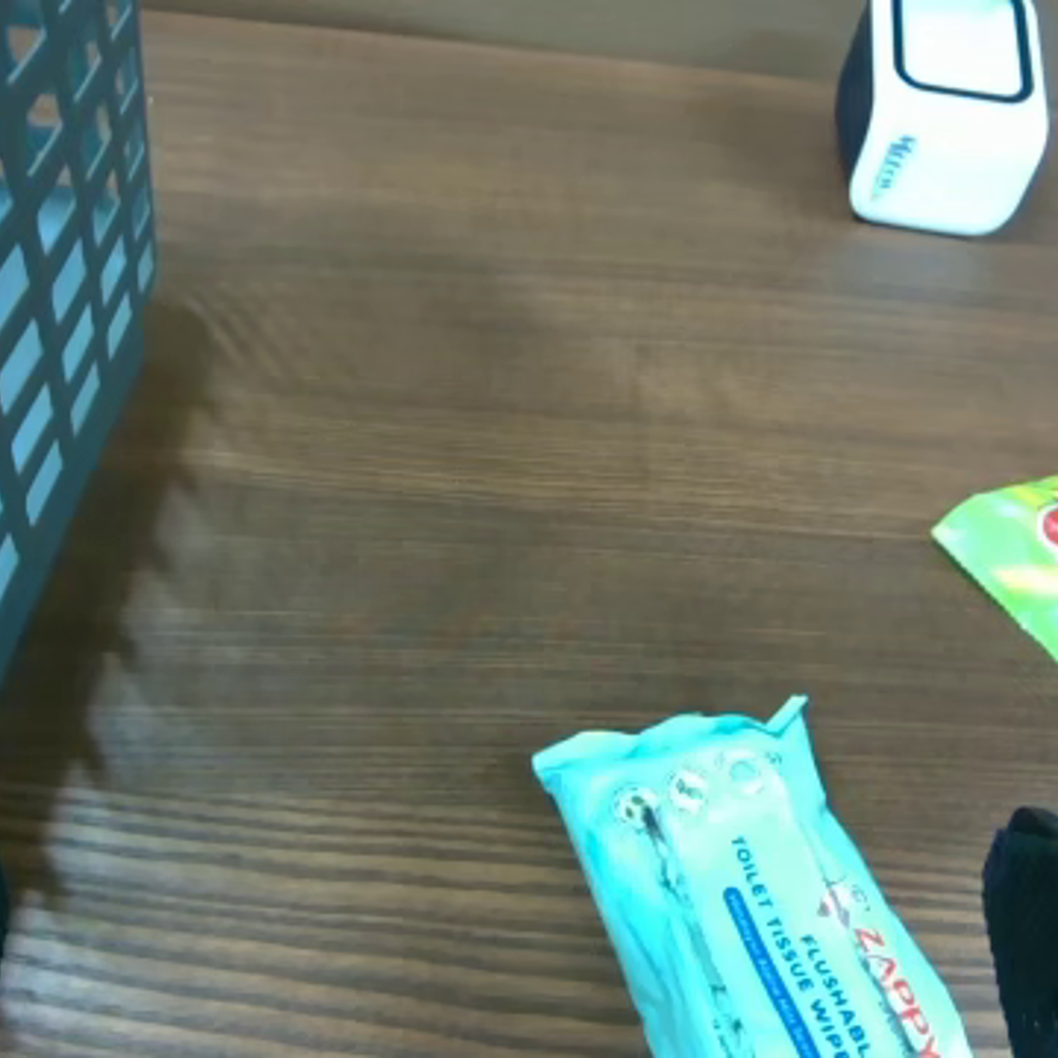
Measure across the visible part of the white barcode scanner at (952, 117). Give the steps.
Physical size ≈ 10.1 cm
Edge pixels: (839, 117), (1047, 117)
Size in the image = 1047 − 839 = 208 px
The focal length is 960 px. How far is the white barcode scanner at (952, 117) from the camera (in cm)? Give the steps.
Depth = focal length × physical size ÷ size in the image = 960 × 10.1 ÷ 208 = 46.6 cm
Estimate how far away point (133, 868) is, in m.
0.261
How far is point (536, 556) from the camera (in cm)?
34.3
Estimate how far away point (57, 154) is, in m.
0.239
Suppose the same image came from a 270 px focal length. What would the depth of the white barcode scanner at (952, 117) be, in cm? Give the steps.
Depth = focal length × physical size ÷ size in the image = 270 × 10.1 ÷ 208 = 13.1 cm
